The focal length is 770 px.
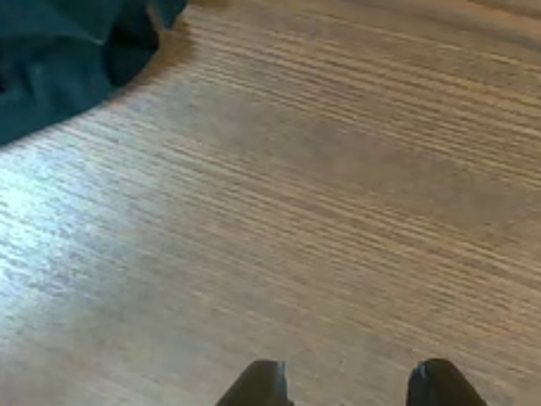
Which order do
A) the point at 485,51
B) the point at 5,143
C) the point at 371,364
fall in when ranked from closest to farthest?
1. the point at 485,51
2. the point at 371,364
3. the point at 5,143

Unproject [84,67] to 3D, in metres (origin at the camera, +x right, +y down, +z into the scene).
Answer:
(-0.062, -0.046, 0.264)

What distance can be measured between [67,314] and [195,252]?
0.068m

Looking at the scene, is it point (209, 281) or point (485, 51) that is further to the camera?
point (209, 281)

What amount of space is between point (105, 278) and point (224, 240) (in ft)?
0.184

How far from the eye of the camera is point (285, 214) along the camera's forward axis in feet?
0.865

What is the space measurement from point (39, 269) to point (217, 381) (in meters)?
0.086

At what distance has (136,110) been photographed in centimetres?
28.1

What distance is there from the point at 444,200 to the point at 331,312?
0.057 m

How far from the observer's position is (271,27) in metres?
0.249

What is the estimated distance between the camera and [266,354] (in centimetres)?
28.1

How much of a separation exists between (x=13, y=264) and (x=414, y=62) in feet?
0.612

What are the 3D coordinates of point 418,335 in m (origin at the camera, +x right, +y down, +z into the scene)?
(0.049, 0.043, 0.253)

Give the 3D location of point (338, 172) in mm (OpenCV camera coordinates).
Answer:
(23, -10, 252)

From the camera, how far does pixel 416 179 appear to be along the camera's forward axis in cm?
24.0

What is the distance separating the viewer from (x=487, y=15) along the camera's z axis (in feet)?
0.713

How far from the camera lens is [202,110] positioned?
0.882 feet

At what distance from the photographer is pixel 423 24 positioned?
227 millimetres

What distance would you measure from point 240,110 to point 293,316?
0.241ft

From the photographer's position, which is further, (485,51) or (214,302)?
(214,302)

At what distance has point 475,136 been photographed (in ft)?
0.749

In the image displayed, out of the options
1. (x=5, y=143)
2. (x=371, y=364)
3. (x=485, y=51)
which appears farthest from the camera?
(x=5, y=143)

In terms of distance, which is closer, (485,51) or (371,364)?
(485,51)
